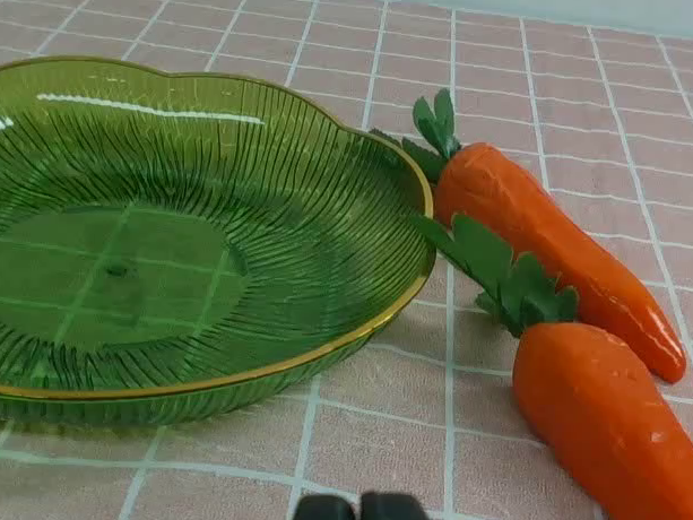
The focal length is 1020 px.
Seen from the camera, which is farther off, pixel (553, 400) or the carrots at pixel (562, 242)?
The carrots at pixel (562, 242)

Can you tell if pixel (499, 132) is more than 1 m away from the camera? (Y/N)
N

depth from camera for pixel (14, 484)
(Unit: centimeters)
30.6 cm

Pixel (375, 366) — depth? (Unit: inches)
14.8 in

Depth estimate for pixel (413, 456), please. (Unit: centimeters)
34.0 cm

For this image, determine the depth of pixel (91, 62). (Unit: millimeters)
472 mm

